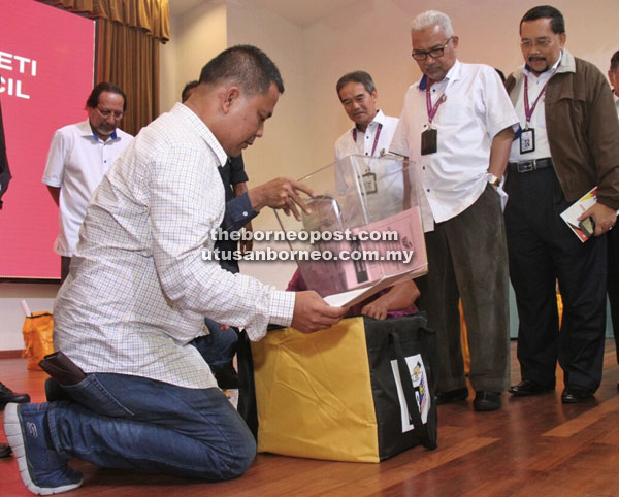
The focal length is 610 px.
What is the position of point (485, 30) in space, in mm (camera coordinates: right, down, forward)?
(1468, -1822, 5129)

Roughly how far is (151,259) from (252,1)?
5.13 meters

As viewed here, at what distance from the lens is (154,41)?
5.48 metres

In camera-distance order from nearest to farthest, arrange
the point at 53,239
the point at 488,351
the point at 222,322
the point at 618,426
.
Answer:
1. the point at 222,322
2. the point at 618,426
3. the point at 488,351
4. the point at 53,239

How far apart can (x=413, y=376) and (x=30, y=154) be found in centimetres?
403

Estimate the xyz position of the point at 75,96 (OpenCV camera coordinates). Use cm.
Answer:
(-188, -123, 495)

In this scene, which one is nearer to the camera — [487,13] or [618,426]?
[618,426]

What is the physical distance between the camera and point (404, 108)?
240 cm

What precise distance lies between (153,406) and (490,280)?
131 cm

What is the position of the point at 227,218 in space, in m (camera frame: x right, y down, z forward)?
(-0.23, -0.08, 1.71)

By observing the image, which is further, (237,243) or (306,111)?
(306,111)

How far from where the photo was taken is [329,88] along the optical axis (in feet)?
20.5

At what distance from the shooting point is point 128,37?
5.24 meters

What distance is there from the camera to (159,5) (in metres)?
5.42

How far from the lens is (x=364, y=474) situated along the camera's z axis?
1.36 m

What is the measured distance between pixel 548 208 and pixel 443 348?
2.16 feet

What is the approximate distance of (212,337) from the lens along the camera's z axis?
6.08 ft

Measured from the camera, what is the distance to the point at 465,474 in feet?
4.35

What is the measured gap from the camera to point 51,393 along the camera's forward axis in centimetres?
147

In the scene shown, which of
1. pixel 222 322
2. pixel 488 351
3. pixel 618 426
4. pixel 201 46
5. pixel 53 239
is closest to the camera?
pixel 222 322

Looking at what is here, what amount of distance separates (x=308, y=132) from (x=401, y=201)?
192 inches

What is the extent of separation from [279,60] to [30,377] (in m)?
4.02

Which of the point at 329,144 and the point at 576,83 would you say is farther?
the point at 329,144
